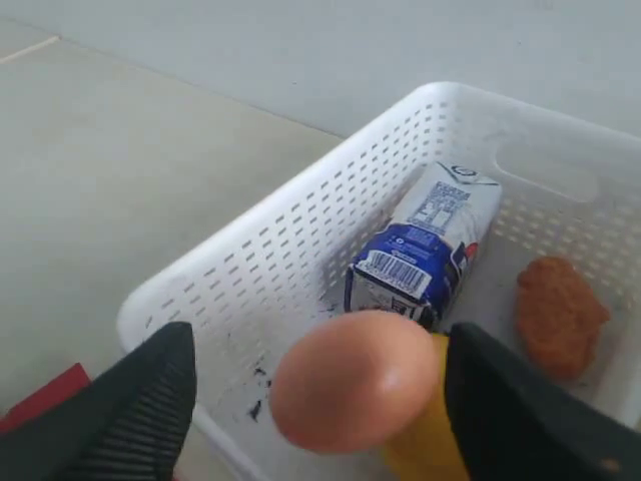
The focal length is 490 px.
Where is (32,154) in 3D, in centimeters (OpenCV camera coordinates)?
(-22.9, -5.3, 39.9)

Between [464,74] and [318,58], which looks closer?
[464,74]

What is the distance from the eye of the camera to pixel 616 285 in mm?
259

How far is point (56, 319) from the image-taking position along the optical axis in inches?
11.03

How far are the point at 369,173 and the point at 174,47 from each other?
0.945 feet

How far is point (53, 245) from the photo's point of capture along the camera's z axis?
0.32m

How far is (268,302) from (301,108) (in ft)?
0.71

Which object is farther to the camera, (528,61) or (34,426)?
(528,61)

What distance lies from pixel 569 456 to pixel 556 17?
0.25 m

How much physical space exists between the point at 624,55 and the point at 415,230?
137 millimetres

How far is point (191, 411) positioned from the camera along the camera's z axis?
0.383ft

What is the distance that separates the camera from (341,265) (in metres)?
0.27

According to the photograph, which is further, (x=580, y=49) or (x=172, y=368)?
(x=580, y=49)

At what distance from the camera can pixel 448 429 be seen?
0.571 feet

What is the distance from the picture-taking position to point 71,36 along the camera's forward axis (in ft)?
1.82

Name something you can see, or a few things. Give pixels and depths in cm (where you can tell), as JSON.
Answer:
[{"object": "egg", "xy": [356, 380]}, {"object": "blue-and-white carton", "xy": [422, 251], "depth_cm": 23.1}]

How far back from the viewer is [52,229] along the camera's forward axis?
0.33 metres

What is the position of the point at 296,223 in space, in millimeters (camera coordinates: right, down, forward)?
(-10, 1, 225)
